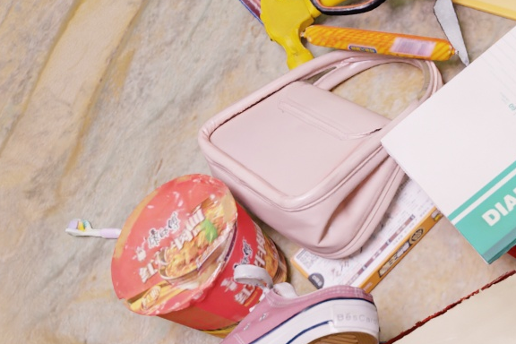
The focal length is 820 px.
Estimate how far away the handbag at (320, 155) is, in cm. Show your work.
Edge pixels: (424, 60), (315, 254)
Actual size ≈ 21.3 cm
Size in pixels = √((424 - 315)² + (254 - 60)²) = 223 px
Depth = focal length × actual size / size in pixels = 820 × 21.3 / 223 = 78.3 cm
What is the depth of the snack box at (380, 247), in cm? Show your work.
Edge pixels: (312, 284), (435, 206)
Actual size ≈ 13.9 cm
Size in pixels = √((435 - 312)² + (284 - 206)²) = 146 px
Depth = focal length × actual size / size in pixels = 820 × 13.9 / 146 = 78.1 cm
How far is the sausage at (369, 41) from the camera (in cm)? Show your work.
Edge pixels: (301, 34), (455, 52)
Actual size ≈ 15.1 cm
Size in pixels = √((455 - 301)² + (52 - 34)²) = 155 px
Depth = focal length × actual size / size in pixels = 820 × 15.1 / 155 = 79.9 cm
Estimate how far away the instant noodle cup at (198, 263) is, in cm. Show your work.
Edge pixels: (137, 205), (241, 320)
Actual size ≈ 14.3 cm
Size in pixels = √((241 - 137)² + (320 - 205)²) = 155 px
Depth = focal length × actual size / size in pixels = 820 × 14.3 / 155 = 75.7 cm
